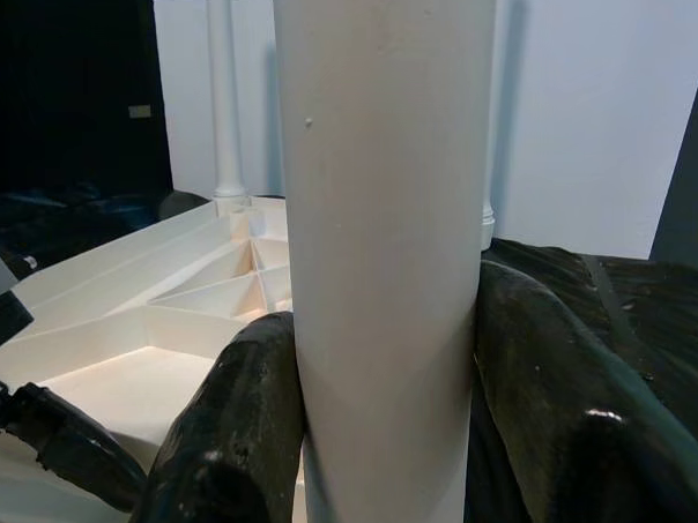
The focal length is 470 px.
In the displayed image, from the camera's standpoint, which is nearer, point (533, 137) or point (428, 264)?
point (428, 264)

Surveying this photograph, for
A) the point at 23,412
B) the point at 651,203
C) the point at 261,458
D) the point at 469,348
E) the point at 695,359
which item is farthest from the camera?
the point at 651,203

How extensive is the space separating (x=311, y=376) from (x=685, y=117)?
2.164 ft

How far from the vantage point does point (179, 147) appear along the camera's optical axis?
894 mm

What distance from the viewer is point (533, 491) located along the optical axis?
0.064 metres

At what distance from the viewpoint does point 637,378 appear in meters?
0.061

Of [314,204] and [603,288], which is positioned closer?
[314,204]

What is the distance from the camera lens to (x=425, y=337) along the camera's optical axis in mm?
77

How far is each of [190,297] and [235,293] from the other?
0.106 ft

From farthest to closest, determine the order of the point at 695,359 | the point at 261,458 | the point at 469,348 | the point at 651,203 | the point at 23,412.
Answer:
the point at 651,203, the point at 695,359, the point at 23,412, the point at 469,348, the point at 261,458

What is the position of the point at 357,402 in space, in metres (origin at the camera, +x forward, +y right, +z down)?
(0.079, 0.001, 0.024)

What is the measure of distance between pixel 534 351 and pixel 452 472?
0.036 metres

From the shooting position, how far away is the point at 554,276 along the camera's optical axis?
42.1 cm

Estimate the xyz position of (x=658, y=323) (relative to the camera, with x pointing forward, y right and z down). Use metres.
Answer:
(0.354, 0.234, 0.047)

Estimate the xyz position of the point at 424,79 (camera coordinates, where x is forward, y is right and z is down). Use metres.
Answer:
(0.066, 0.011, -0.026)

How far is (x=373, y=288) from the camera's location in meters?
0.073

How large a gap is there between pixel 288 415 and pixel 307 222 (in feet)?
0.102

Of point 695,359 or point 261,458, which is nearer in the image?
point 261,458

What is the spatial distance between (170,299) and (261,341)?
24.7cm

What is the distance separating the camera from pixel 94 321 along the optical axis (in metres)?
0.285

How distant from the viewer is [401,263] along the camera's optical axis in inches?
2.82

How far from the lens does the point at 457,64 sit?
0.067 metres
